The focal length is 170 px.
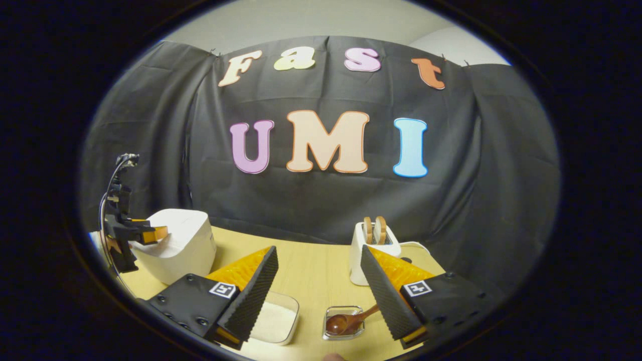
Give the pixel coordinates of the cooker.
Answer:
(178, 248)

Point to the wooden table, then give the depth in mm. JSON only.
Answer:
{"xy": [311, 271], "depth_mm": 482}

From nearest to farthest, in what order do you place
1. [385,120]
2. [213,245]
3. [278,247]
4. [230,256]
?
1. [213,245]
2. [230,256]
3. [278,247]
4. [385,120]

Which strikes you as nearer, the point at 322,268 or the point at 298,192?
the point at 322,268

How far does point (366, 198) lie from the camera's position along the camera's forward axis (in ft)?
2.514

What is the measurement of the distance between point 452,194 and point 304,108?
3.002ft

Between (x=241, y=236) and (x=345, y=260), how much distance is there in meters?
0.476

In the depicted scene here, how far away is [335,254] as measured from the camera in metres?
0.589

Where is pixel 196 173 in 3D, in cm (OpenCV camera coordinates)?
(-73.6, -7.3, 74.4)

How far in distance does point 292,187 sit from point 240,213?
14.70 inches

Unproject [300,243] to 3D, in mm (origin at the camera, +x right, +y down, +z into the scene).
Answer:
(-90, 292, 653)

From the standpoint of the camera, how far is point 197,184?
0.757m

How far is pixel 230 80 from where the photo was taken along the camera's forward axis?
71.2 cm

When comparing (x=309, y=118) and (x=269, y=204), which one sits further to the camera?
(x=269, y=204)

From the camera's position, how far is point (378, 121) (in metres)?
0.701

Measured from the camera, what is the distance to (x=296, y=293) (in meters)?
0.364

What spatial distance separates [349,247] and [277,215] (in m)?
0.417

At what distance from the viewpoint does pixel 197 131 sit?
71.0 cm

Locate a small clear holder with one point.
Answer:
[333,310]

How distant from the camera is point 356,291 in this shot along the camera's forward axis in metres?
0.381

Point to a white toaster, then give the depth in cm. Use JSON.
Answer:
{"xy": [355, 261], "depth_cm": 41.0}
